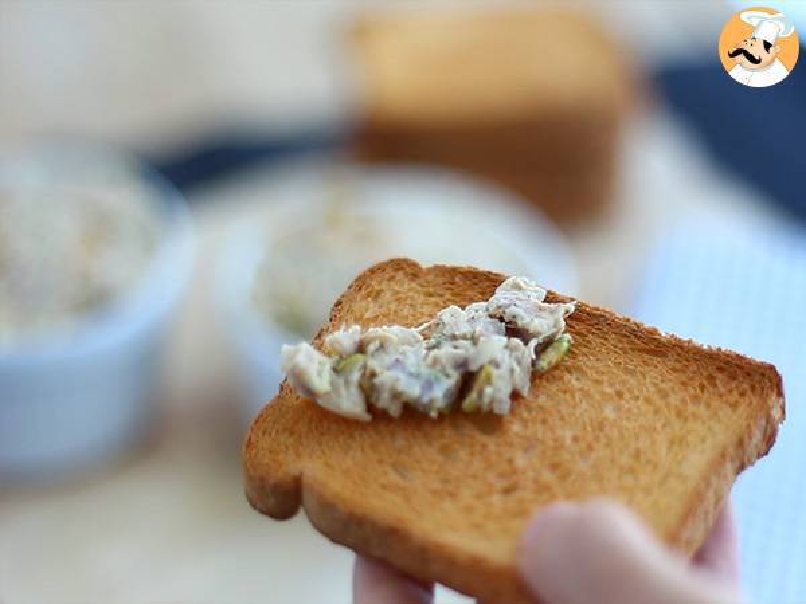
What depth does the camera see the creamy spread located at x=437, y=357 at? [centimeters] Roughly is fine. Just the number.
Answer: 32
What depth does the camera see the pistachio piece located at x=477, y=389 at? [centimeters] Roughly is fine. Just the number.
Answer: 32
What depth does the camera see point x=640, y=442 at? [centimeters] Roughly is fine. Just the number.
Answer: 33
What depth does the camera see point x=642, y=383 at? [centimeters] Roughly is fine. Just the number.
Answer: 34
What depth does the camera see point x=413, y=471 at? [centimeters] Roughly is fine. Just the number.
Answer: 33
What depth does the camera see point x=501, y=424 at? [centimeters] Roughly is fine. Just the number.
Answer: 33
